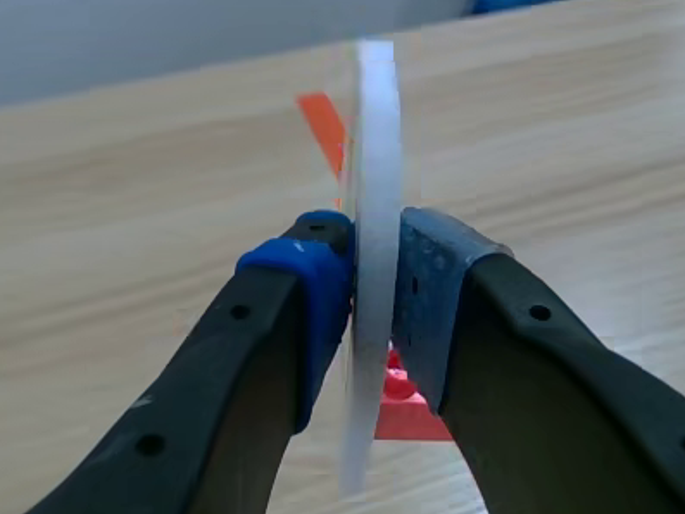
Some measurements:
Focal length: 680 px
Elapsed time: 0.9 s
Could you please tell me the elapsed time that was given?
0.9 s
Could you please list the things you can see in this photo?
Gripper, thin white object, red object, orange strip, wood-grain surface, blue item at top edge
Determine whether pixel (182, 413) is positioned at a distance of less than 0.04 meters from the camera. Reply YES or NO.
NO.
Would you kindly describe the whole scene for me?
A dark two-fingered gripper, with blue on one fingertip and grey-blue on the other, holds a thin, whitish object seen edge-on. Below it is a light wood-grain surface with an orange strip and a red object partly hidden behind the gripper. A plain greyish area lies along the top, with a bit of something blue in the upper right.
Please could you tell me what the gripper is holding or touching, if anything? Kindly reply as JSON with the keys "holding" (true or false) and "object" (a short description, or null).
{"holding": true, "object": "thin whitish object seen edge-on"}
